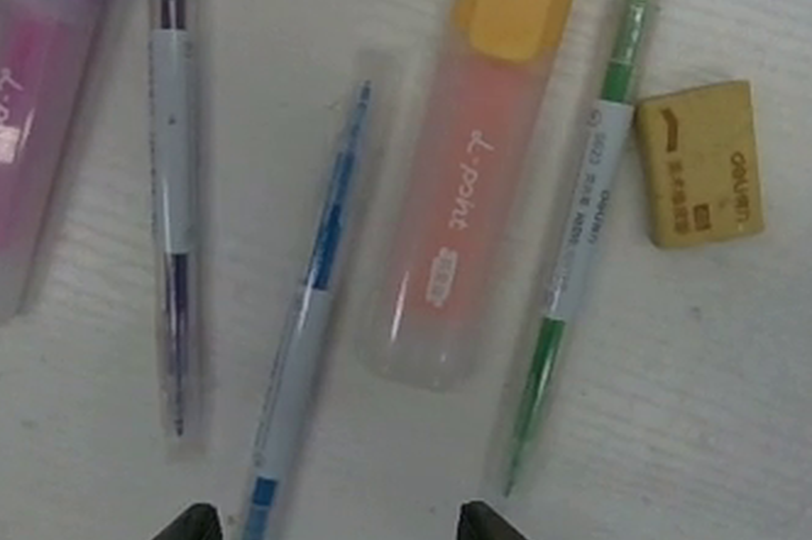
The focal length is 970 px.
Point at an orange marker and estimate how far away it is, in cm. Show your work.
Pixel: (487, 113)
Endpoints: (431, 89), (536, 117)
Apparent size = √((536 − 431)² + (117 − 89)²) = 109 px
Actual size ≈ 2.3 cm
Distance = focal length × actual size / apparent size = 970 × 2.3 / 109 = 20.5 cm
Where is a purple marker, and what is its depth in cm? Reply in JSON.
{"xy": [35, 50], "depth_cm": 20.0}
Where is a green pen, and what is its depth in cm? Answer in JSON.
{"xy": [585, 199], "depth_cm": 21.0}
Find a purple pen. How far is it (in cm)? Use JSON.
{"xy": [169, 113], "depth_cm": 21.2}
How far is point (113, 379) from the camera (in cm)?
23.7
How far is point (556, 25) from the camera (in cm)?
19.7
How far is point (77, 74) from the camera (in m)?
0.208
